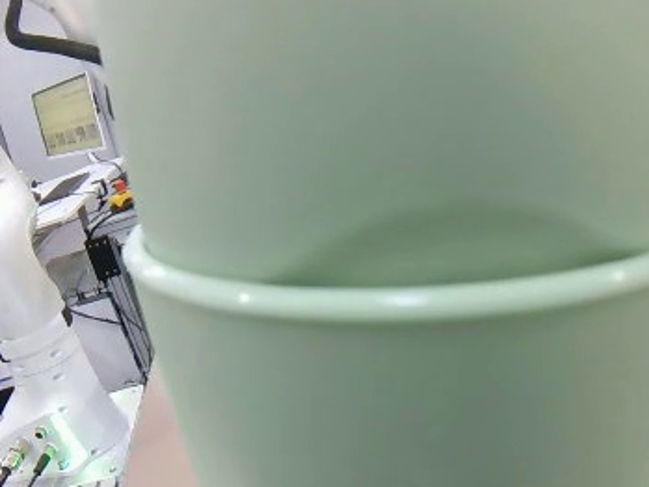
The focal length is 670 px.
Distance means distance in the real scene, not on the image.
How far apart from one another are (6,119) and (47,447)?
3.232 metres

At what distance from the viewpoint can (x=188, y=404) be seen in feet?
0.253

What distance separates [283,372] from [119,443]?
92.2cm

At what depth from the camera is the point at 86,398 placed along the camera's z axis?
0.880 m

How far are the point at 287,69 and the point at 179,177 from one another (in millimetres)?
17

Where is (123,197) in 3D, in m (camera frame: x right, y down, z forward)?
(-0.763, -0.184, 2.456)

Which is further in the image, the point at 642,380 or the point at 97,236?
the point at 97,236

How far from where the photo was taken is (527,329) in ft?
0.192

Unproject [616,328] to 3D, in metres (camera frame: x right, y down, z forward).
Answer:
(0.028, 0.008, 0.060)

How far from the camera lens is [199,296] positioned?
0.068 meters

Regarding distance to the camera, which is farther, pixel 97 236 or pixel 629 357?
pixel 97 236

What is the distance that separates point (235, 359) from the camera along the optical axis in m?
0.068

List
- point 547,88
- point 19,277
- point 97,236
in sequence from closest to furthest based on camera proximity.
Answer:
point 547,88, point 19,277, point 97,236

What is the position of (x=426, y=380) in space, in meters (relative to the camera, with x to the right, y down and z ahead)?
(0.010, 0.013, 0.061)

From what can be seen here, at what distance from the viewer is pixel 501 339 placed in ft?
0.192

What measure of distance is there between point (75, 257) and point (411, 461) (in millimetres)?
2709

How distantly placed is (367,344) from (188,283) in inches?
0.82

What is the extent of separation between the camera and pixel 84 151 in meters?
3.213

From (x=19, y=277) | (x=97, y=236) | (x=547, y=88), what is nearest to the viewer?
(x=547, y=88)

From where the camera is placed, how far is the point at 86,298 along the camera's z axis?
253.4 cm

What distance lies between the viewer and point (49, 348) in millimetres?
840

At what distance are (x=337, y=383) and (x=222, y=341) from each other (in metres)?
0.013

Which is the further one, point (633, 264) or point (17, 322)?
point (17, 322)
